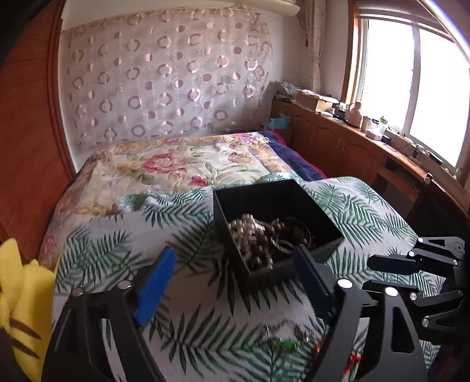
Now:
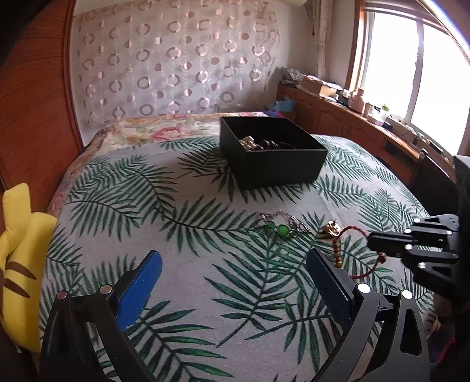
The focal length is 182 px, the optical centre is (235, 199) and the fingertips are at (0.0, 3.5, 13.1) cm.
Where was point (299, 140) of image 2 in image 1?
[310, 215]
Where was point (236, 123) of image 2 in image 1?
[233, 196]
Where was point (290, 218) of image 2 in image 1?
[296, 326]
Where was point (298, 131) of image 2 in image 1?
[309, 203]
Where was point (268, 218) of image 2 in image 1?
[273, 331]
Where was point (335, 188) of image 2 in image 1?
[345, 267]
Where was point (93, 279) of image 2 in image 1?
out of view
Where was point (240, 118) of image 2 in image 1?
[236, 190]
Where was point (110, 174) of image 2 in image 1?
[94, 261]
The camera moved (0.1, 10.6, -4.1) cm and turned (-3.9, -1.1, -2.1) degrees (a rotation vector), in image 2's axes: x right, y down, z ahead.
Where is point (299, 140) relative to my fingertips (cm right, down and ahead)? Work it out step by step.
Match in image 1: (310, 215)
Lens distortion: too large to triangulate
Estimated depth ≈ 27.7 cm
Right of the camera ≈ 10.7 cm
Down from the camera ≈ -10.0 cm
From the fingertips = (right, down, depth) - fingertips = (10.7, -10.0, 27.7) - (0.0, 3.5, 13.1) = (10.7, -13.5, 14.6) cm
Between the fingers? no
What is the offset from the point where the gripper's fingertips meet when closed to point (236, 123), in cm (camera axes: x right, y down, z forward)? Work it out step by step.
Match in image 1: (233, 196)
Lens distortion: too large to triangulate
Estimated depth ≈ 28.4 cm
Right of the camera ≈ 0.3 cm
Down from the camera ≈ -12.7 cm
From the fingertips = (right, down, depth) - fingertips = (0.3, -12.7, 28.4) - (0.0, 3.5, 13.1) = (0.3, -16.2, 15.3) cm
Between the fingers? no
